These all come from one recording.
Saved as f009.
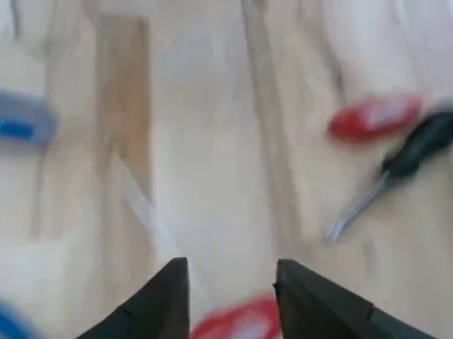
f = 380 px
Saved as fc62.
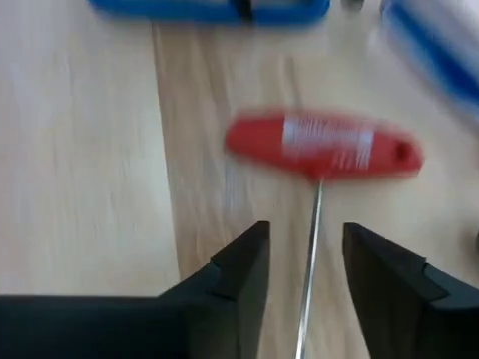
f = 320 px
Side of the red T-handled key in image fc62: right.
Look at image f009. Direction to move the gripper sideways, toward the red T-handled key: right.
